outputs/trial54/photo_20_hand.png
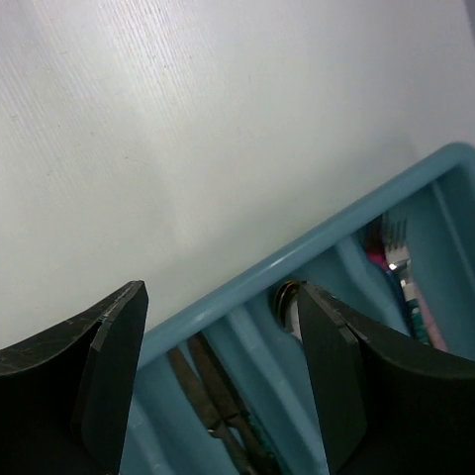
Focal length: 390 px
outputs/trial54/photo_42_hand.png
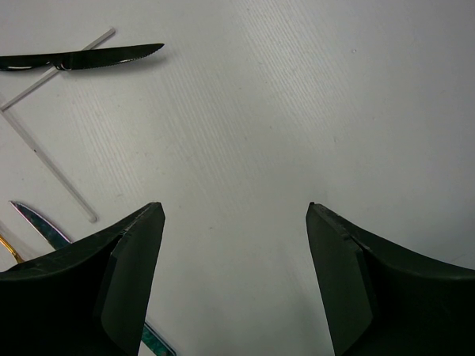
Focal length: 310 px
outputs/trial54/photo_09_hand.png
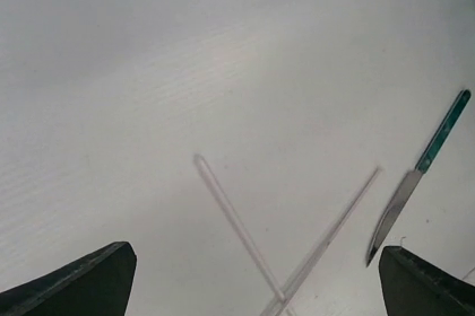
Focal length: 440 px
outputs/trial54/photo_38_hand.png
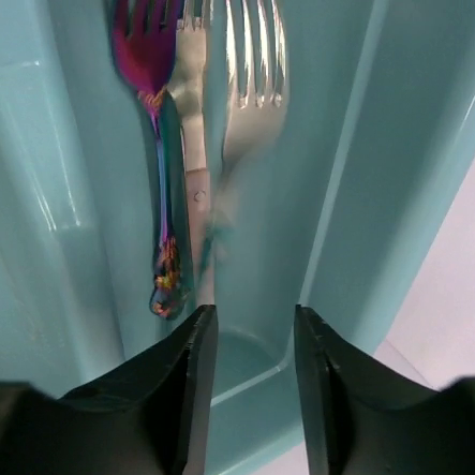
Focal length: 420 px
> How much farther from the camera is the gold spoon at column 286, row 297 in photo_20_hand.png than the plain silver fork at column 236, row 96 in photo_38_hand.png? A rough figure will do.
8 inches
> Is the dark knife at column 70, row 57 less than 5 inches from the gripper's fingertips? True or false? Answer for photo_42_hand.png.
false
